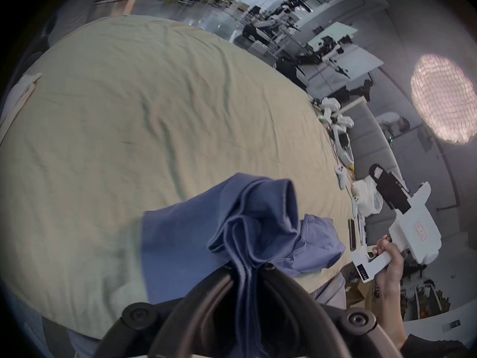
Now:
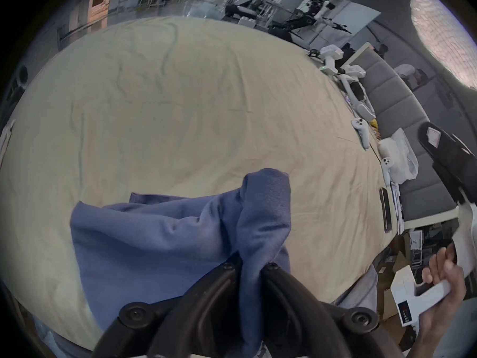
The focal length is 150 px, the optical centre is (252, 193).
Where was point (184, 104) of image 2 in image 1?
[242, 148]
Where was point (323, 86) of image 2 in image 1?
[318, 136]
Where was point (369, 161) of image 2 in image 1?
[343, 199]
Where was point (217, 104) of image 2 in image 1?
[260, 153]
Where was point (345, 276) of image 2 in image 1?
[322, 275]
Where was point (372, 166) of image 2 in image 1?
[344, 202]
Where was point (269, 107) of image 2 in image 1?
[287, 158]
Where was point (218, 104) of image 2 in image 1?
[261, 153]
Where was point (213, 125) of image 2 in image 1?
[259, 169]
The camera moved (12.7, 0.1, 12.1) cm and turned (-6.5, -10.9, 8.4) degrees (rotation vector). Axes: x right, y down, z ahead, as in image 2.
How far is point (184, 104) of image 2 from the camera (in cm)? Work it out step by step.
Same point in image 1: (242, 148)
Lens distortion: too large to triangulate
Depth ≈ 19.2 cm
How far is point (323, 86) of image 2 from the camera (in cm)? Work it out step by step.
Same point in image 1: (318, 136)
Lens distortion: too large to triangulate
Depth ≈ 45.5 cm
